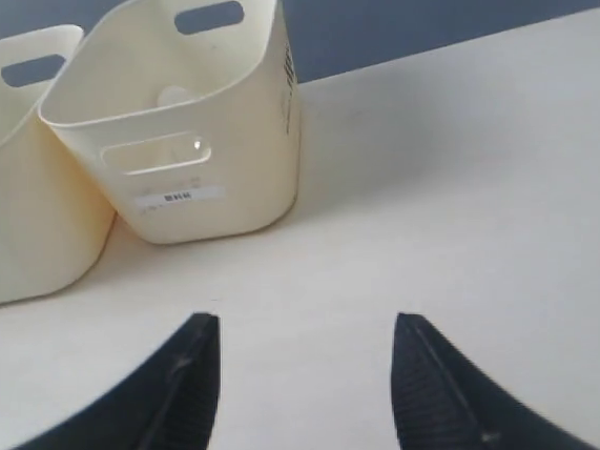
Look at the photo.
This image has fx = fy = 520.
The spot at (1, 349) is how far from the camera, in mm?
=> 421
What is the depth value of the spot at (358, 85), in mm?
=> 581
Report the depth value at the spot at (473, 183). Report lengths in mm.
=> 428
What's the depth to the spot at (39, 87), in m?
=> 0.558
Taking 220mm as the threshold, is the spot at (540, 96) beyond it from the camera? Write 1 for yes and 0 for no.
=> 1
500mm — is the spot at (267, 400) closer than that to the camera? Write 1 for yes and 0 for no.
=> 1
